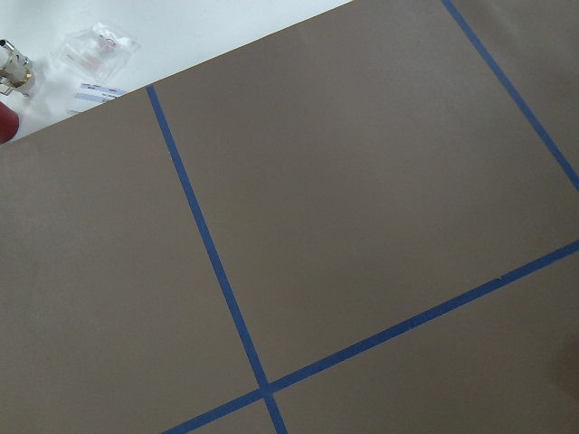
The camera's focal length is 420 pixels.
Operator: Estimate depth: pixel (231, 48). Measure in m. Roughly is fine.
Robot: 0.64m
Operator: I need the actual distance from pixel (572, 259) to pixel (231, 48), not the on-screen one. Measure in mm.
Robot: 530mm
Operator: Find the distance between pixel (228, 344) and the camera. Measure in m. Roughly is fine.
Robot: 0.45m
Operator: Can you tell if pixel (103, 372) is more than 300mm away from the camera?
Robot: yes
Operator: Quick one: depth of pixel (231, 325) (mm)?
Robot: 452mm
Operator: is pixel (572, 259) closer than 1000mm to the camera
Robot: yes
